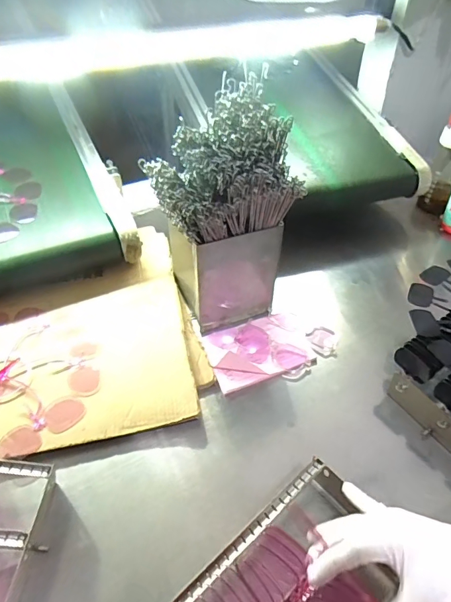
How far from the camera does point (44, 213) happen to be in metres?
0.804

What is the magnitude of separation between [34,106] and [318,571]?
1.120 m

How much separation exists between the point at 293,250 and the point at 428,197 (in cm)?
37.0

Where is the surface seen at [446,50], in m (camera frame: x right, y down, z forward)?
(0.582, -0.660, 1.044)

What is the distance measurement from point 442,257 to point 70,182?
883 millimetres

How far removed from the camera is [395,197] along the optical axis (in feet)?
3.236

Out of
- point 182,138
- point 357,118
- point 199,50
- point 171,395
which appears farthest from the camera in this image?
point 199,50

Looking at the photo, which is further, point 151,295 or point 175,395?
point 151,295

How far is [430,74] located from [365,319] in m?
0.780

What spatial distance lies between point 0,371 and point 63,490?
22.2cm

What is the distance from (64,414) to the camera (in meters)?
0.694

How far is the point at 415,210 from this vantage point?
3.405ft

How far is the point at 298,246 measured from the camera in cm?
105.0

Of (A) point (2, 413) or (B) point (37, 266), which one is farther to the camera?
(B) point (37, 266)

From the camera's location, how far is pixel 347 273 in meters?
0.864

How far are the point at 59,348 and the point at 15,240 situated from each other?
0.229 m

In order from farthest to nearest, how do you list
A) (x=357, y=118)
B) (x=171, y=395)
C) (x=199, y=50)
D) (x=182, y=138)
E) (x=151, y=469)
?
(x=199, y=50) → (x=357, y=118) → (x=171, y=395) → (x=151, y=469) → (x=182, y=138)

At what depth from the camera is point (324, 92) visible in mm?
1131

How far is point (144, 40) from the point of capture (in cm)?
143.2

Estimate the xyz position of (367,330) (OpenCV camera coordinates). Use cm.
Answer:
(27.2, 5.7, 76.9)

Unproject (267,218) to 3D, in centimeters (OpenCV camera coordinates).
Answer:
(6.5, -12.7, 62.2)

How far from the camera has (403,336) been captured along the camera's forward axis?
30.43 inches
